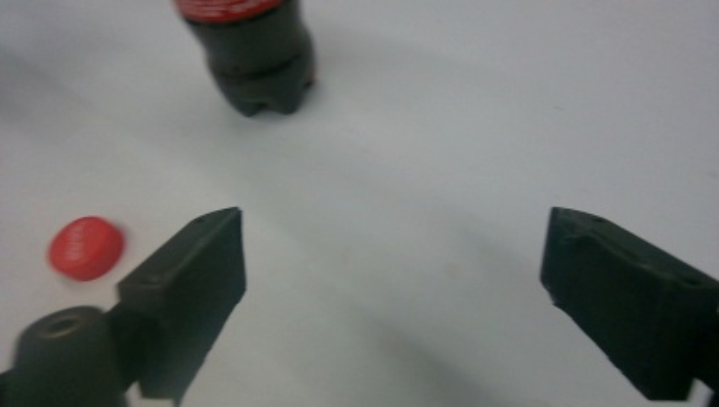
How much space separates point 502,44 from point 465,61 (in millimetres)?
30

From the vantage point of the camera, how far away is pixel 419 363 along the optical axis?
0.142m

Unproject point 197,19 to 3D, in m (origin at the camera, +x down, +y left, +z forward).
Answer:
(-0.082, 0.072, 0.163)

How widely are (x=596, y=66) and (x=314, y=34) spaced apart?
183mm

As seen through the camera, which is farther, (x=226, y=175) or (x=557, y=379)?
(x=226, y=175)

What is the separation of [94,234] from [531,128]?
22.8 cm

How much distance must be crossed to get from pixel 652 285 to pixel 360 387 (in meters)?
0.107

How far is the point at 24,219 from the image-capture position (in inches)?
7.80

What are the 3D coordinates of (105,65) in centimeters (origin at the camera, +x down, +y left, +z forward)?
(-10.1, 18.6, 26.8)

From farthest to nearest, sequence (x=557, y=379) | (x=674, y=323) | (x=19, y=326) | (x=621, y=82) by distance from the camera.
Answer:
(x=621, y=82), (x=19, y=326), (x=557, y=379), (x=674, y=323)

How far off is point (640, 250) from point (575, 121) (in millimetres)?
150

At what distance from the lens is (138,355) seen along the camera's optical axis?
0.064 metres

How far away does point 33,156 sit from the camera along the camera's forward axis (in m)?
0.224

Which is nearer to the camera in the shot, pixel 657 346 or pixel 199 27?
pixel 657 346

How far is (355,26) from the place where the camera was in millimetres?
264

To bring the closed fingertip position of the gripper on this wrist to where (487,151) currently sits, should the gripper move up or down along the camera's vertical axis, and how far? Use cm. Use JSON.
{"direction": "up", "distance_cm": 3.3}

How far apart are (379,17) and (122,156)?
19.4 centimetres

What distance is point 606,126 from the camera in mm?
193

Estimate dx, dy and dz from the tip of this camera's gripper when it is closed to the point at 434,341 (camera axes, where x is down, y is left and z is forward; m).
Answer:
(0.048, -0.021, 0.033)

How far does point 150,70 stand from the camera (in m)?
0.260

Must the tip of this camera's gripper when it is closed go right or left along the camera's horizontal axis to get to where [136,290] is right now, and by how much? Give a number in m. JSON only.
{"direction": "left", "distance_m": 0.047}

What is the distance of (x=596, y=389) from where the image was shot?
132mm

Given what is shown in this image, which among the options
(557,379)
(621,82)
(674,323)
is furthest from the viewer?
(621,82)

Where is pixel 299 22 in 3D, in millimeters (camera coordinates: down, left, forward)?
(-91, 30, 186)

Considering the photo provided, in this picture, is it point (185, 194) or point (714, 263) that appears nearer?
point (714, 263)

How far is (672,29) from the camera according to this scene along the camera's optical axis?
229 mm

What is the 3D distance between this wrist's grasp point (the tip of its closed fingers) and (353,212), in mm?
69
